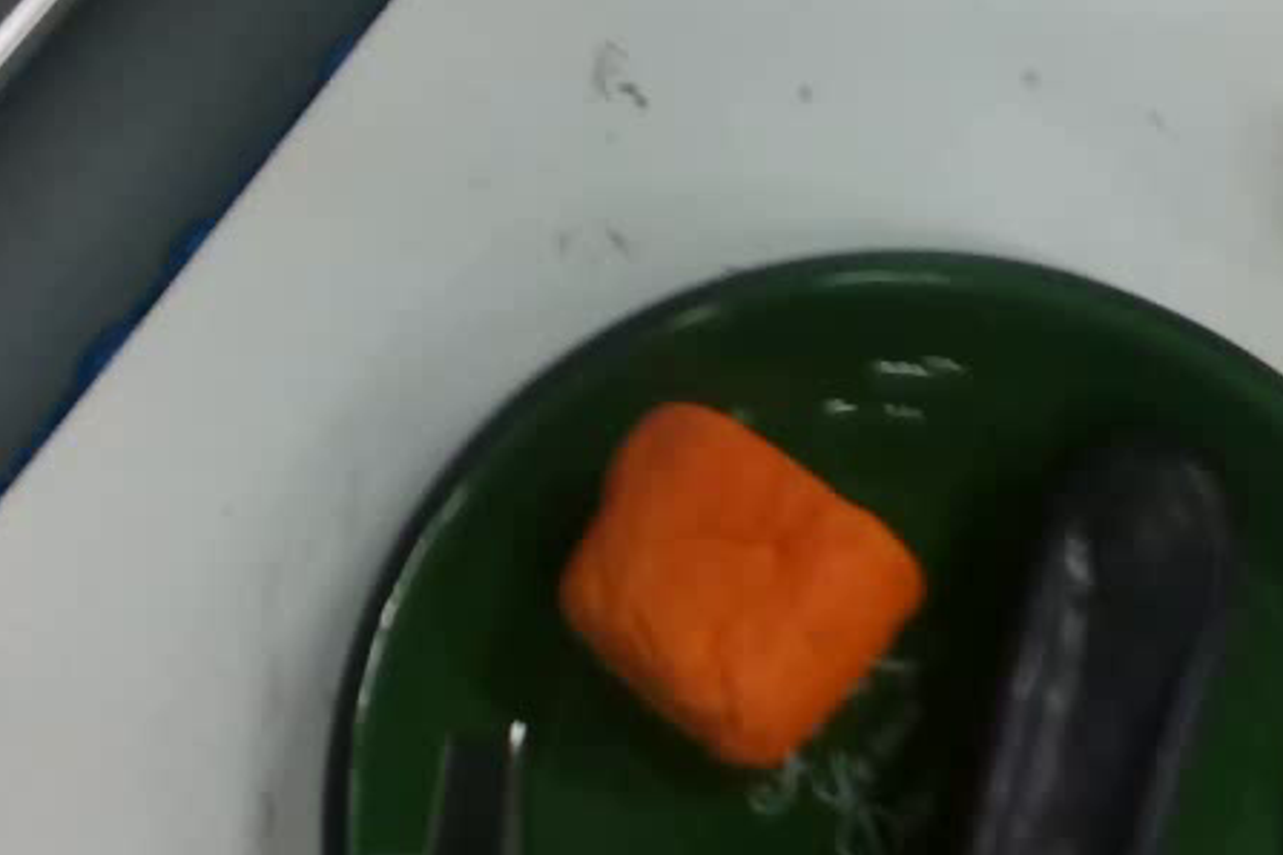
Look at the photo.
camera range to the orange block located at [739, 592] (millimeters):
305
width of the orange block located at [739, 592] (millimeters):
58
the green plate located at [937, 383] distance from lens (millimeters):
362
the orange block located at [739, 592]–the green plate located at [937, 383] distance (millimeters):
82
